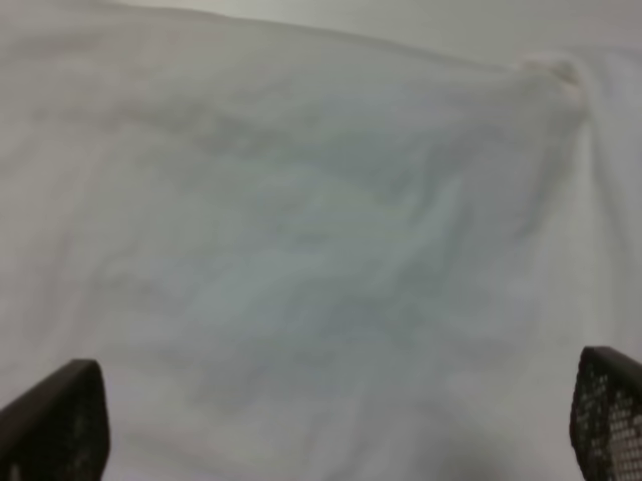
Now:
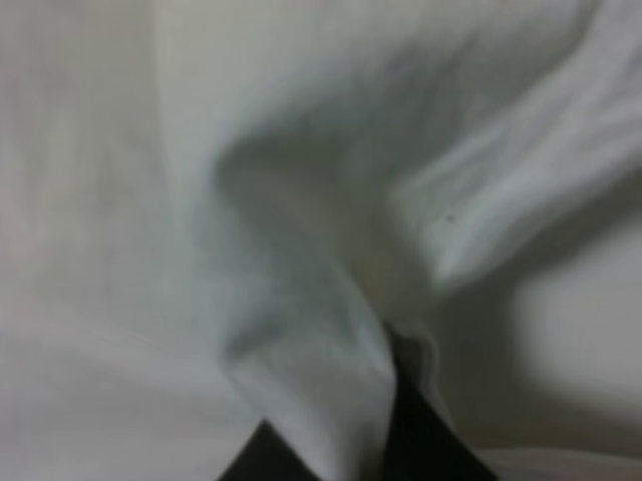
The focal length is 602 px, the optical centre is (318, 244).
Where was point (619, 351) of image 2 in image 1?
out of view
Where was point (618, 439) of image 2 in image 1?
on the gripper
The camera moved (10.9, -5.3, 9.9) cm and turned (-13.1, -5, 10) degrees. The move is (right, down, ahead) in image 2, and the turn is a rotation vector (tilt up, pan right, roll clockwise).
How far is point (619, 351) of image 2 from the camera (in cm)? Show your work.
Same point in image 1: out of view, so can't triangulate
Estimated depth ≈ 10.7 cm
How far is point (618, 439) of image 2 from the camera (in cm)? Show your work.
Same point in image 1: it moves with the camera, so can't triangulate
Estimated depth ≈ 9.9 cm
